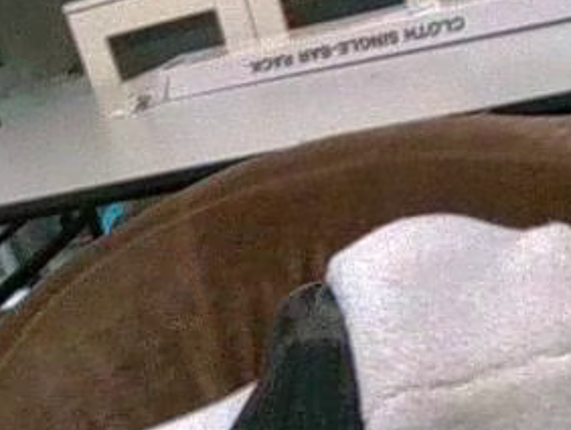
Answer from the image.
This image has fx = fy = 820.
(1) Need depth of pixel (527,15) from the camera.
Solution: 1082 millimeters
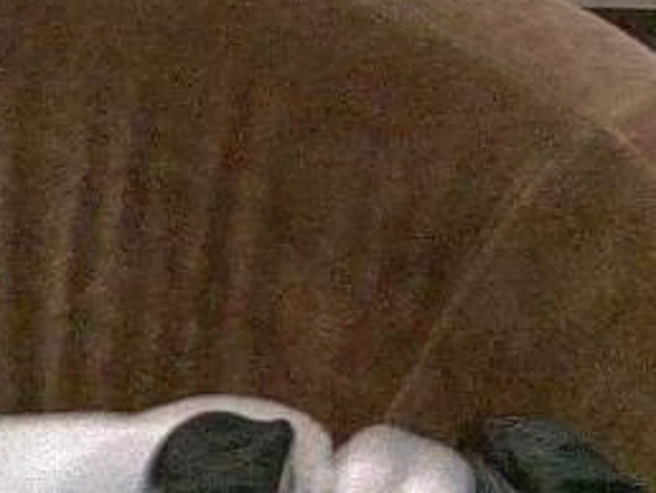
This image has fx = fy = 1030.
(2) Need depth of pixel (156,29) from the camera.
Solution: 512 millimeters
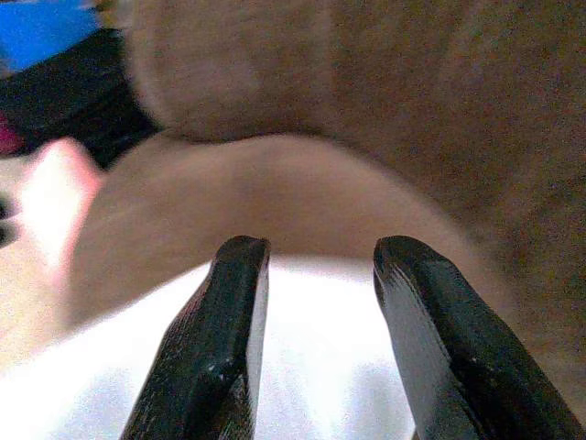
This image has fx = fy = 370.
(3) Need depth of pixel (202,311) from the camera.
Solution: 66 millimeters
